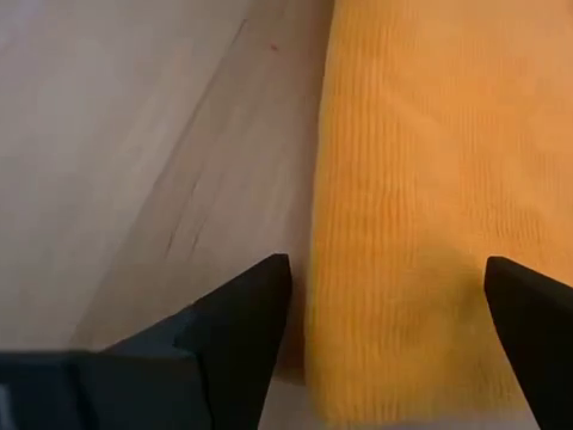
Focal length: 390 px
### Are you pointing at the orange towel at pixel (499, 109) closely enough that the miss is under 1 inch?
nope

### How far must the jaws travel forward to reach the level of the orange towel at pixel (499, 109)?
0.05 meters from the fingertips.

